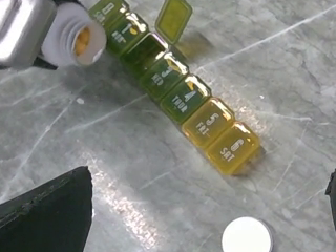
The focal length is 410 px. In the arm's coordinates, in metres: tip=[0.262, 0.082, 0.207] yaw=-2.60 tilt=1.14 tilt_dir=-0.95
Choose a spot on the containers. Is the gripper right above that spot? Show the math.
Containers: at (170, 80)
Going straight down, the gripper lands at: (264, 211)
Gap right in the picture ≈ -0.075 m
Gap up in the picture ≈ 0.110 m
Picture right, in the arm's axes = (cos(yaw), sin(yaw)) = (cos(-2.60), sin(-2.60)) = (-0.857, -0.516)
Picture up, in the arm's axes = (-sin(yaw), cos(yaw)) = (0.516, -0.857)
Move = gap right · picture right + gap up · picture up = -0.075 · (-0.857, -0.516) + 0.110 · (0.516, -0.857) = (0.121, -0.056) m
Goal = tip + move = (0.262, 0.082) + (0.121, -0.056) = (0.383, 0.026) m
Distance to move = √(0.121² + (-0.056)²) = 0.133 m
Lined up (within 0.02 m)? 0.133 ≥ 0.02, so no
